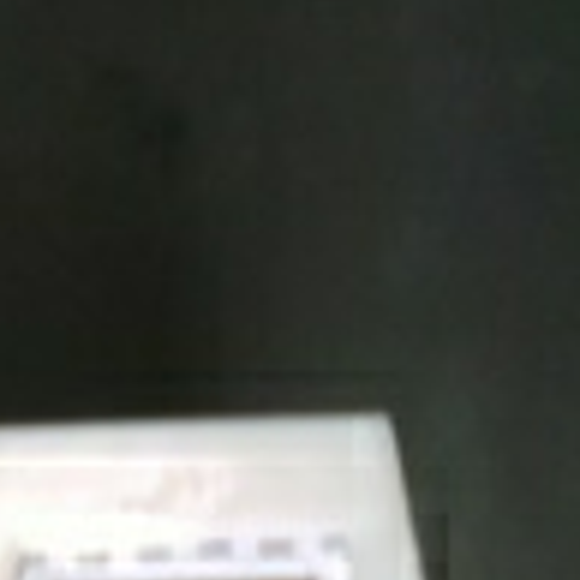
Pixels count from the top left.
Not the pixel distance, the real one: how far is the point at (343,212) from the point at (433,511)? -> Roughly 3.0 cm
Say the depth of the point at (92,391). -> Roughly 13.3 cm
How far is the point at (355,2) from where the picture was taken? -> Roughly 12.6 cm
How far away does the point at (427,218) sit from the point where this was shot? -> Roughly 13.3 cm
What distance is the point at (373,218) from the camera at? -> Roughly 13.2 cm
